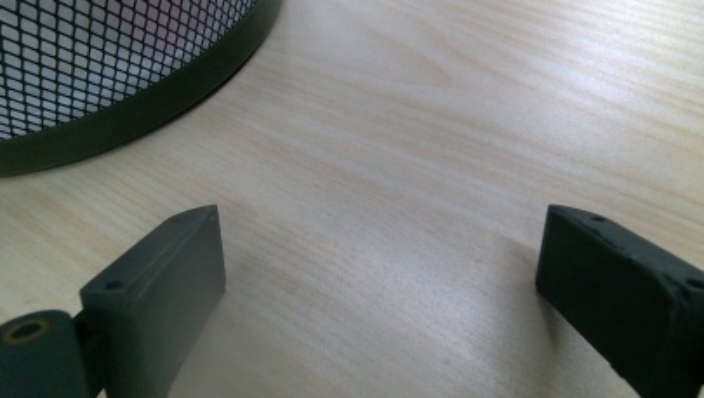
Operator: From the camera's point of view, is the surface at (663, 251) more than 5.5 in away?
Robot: No
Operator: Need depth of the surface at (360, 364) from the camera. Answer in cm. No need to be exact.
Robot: 12 cm
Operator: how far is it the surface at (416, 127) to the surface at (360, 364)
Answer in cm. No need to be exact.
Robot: 10 cm
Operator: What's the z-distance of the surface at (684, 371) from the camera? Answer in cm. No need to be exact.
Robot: 7 cm
